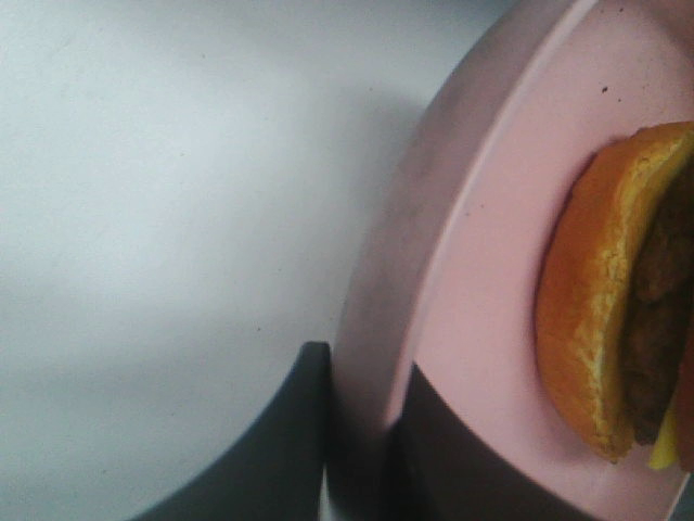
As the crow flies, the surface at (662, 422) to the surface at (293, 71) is 16.4 centimetres.
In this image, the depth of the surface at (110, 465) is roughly 18.6 centimetres.
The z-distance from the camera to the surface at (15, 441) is 16.7 centimetres.
